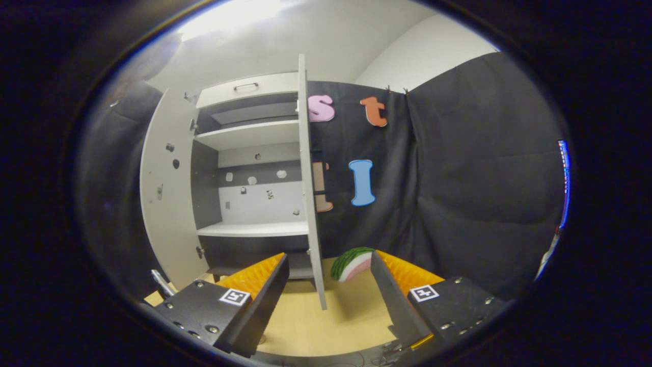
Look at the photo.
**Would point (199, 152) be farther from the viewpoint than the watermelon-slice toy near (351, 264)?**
no

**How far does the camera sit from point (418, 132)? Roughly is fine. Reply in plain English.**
That's 1.00 metres.

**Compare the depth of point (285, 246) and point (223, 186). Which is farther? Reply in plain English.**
Point (285, 246) is the farther one.

